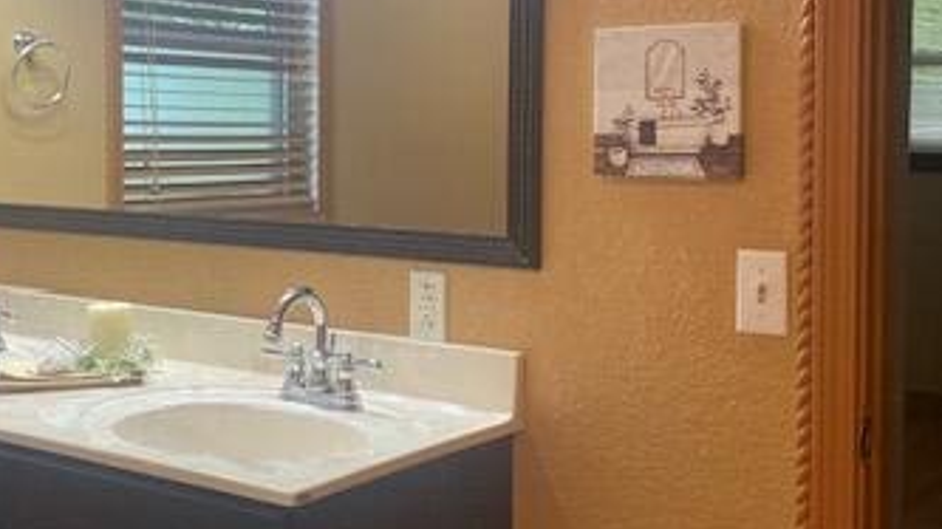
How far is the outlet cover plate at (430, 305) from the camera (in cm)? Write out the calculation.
Endpoints: (428, 269), (427, 341)
True size ~ 12.2 cm
Size in pixels = sqrt((428 - 427)**2 + (341 - 269)**2) = 72 px
Focal length ~ 1360 px
Depth = focal length * true size / size in pixels = 1360 * 12.2 / 72 = 230.4 cm
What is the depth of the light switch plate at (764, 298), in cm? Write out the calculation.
Endpoints: (761, 249), (761, 336)
True size ~ 12.4 cm
Size in pixels = 336 - 249 = 87 px
Depth = focal length * true size / size in pixels = 1360 * 12.4 / 87 = 193.8 cm
